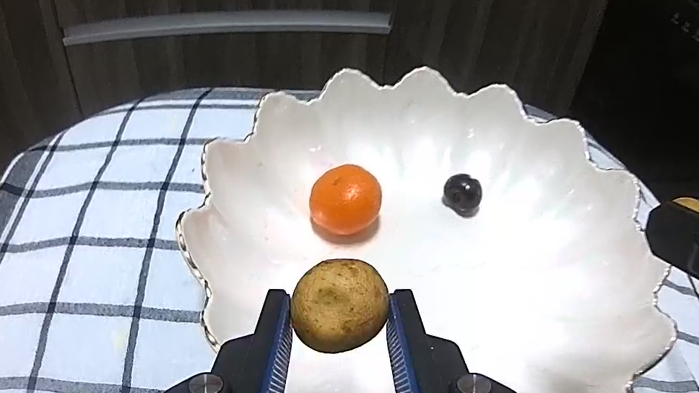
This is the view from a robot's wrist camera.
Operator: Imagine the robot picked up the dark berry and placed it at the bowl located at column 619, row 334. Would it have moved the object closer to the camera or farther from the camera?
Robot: closer
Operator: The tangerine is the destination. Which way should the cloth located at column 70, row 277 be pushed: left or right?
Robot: right
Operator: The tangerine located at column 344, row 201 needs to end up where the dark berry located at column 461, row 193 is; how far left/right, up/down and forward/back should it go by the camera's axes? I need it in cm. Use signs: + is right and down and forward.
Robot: [8.1, -0.4, 3.0]
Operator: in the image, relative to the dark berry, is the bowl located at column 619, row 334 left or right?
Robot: right
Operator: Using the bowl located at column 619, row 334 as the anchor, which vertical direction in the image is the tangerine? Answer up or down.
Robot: up
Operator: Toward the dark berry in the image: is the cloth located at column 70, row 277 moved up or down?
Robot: up
